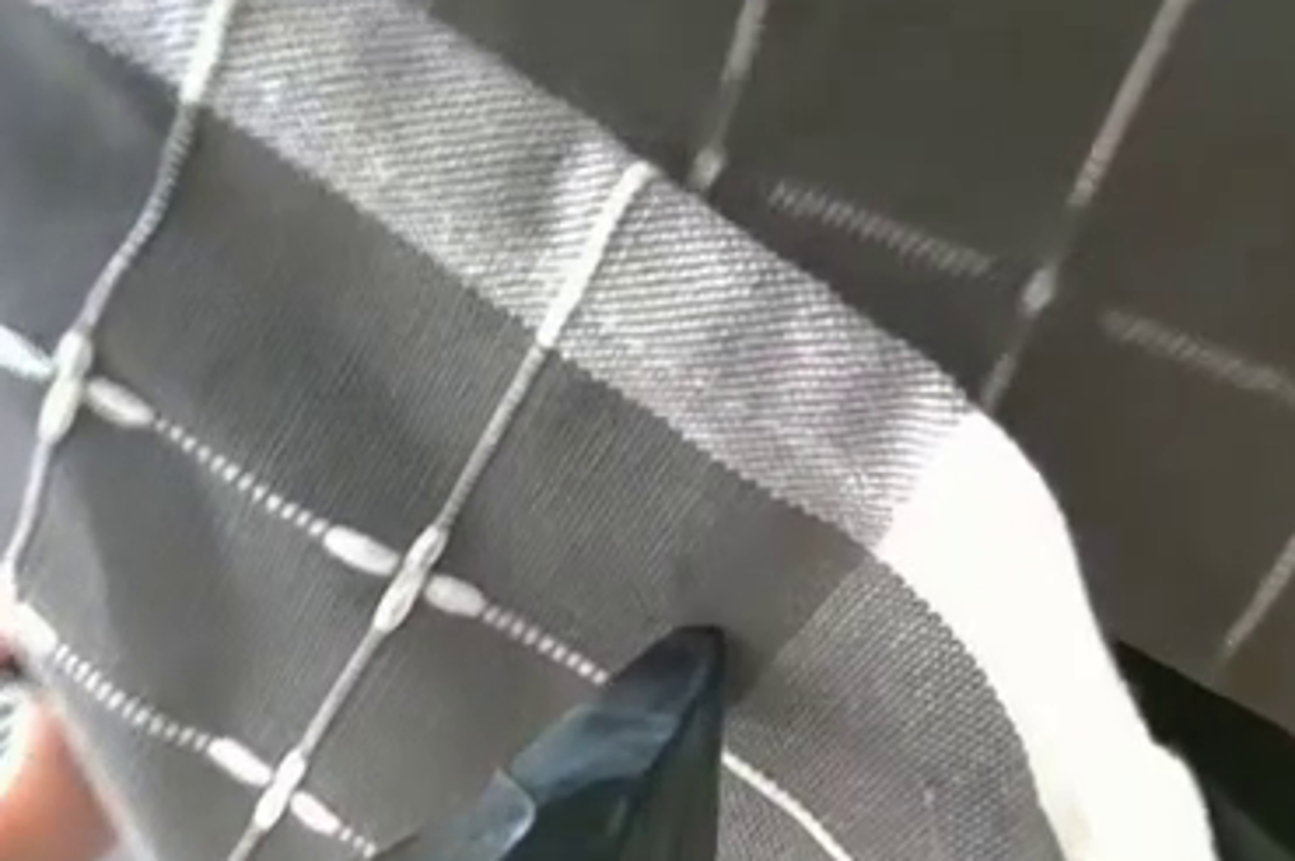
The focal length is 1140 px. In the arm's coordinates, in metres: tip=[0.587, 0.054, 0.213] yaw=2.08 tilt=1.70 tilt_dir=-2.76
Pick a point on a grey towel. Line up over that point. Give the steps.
Grey towel: at (1069, 313)
Where the gripper would land: (888, 677)
Offset right in the image ≈ 0.033 m
Offset up in the image ≈ -0.006 m, ignoring height (the point only appears above the landing spot because of the viewpoint)
Image right, in the arm's axes = (cos(yaw), sin(yaw)) = (cos(2.08), sin(2.08)) = (-0.487, 0.873)
Image up, in the arm's axes = (-sin(yaw), cos(yaw)) = (-0.873, -0.487)
Move = offset right × image right + offset up × image up = 0.033 × (-0.487, 0.873) + (-0.006) × (-0.873, -0.487) = (-0.011, 0.032) m
New position = tip + move = (0.587, 0.054) + (-0.011, 0.032) = (0.576, 0.086) m
Distance to move = √((-0.011)² + 0.032²) = 0.034 m
Already lined up (within 0.02 m)? 0.034 ≥ 0.02, so no
